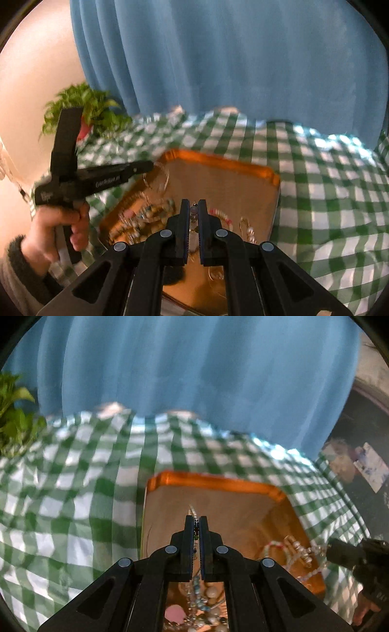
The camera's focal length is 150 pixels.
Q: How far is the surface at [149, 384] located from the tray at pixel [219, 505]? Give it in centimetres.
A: 28.6 cm
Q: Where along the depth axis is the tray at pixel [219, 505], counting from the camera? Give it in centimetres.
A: 21.7 cm
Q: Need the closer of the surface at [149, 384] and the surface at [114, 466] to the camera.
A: The surface at [114, 466]
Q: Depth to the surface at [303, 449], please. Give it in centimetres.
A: 45.1 cm
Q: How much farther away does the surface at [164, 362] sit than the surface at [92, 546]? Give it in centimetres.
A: 13.2 cm
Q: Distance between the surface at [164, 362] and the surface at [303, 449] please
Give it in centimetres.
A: 53.9 cm
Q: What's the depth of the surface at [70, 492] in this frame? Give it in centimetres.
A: 15.1 cm
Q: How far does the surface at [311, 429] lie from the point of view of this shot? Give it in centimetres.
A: 38.8 cm
